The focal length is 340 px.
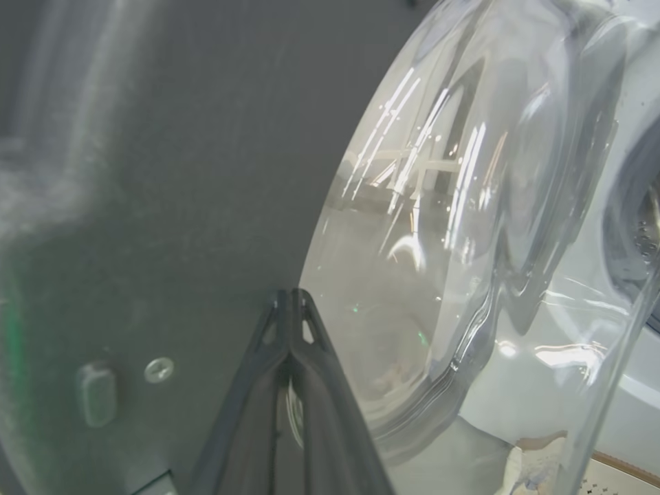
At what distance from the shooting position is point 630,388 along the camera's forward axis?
41.8cm

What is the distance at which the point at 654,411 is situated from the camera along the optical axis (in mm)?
412

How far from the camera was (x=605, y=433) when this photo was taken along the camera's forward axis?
1.457 feet

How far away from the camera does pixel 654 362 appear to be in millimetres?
397

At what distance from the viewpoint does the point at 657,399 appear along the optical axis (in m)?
0.406
